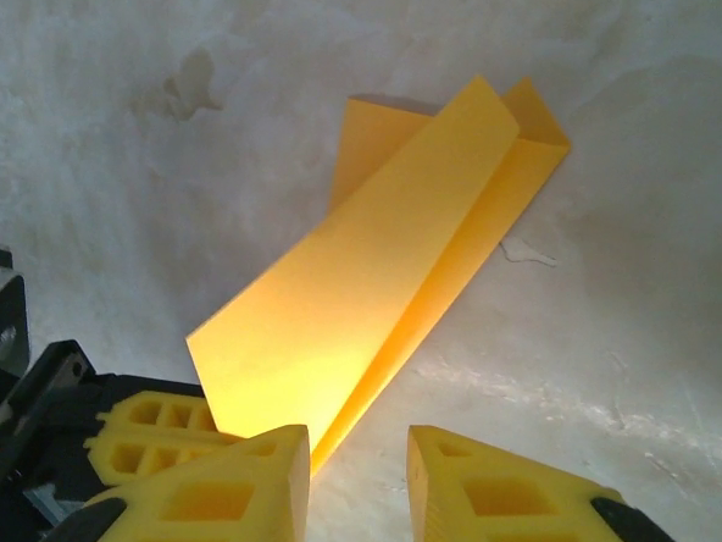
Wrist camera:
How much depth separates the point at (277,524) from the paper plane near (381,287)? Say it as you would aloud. six centimetres
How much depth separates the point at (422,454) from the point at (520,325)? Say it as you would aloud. six centimetres
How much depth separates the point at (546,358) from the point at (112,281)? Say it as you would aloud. seventeen centimetres
